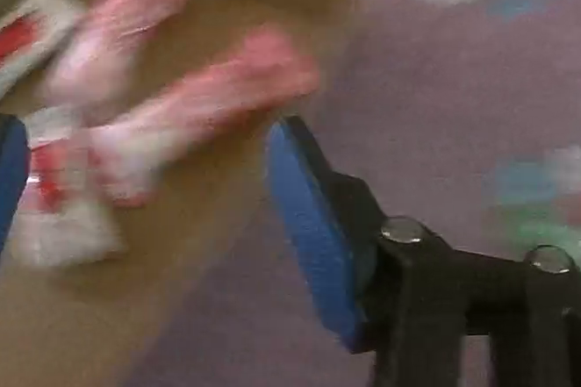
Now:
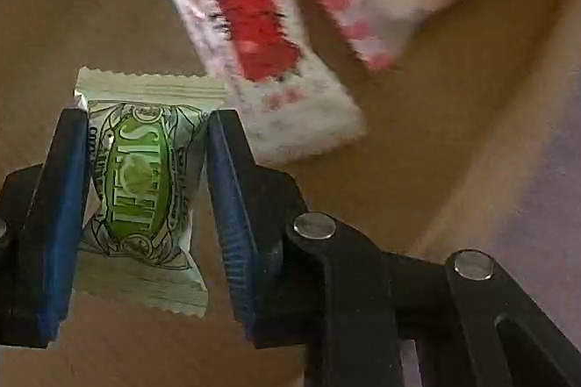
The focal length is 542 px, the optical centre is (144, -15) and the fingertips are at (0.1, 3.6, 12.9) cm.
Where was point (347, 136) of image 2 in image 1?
[111, 250]
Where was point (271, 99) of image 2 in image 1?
[59, 226]
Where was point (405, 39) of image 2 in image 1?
[153, 182]
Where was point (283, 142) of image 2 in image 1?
[65, 254]
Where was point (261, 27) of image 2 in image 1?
[57, 179]
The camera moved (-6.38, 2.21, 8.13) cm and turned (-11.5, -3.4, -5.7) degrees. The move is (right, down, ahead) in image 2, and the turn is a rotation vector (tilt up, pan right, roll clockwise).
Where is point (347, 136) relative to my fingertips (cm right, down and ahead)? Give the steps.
In image 1: (111, 250)
Lens distortion: too large to triangulate
Depth ≈ 13.3 cm
Right of the camera ≈ 5.4 cm
Down from the camera ≈ 4.0 cm
From the fingertips = (right, down, depth) - fingertips = (5.4, 4.0, 13.3) - (0.1, 3.6, 12.9) = (5.3, 0.4, 0.4) cm
If I closed now, would that point be between the fingertips? no
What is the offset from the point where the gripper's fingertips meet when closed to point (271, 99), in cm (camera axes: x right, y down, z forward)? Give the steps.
In image 1: (59, 226)
Lens distortion: too large to triangulate
Depth ≈ 13.8 cm
Right of the camera ≈ 3.4 cm
Down from the camera ≈ 3.0 cm
From the fingertips = (right, down, depth) - fingertips = (3.4, 3.0, 13.8) - (0.1, 3.6, 12.9) = (3.3, -0.6, 0.9) cm
If I closed now, would that point be between the fingertips? maybe
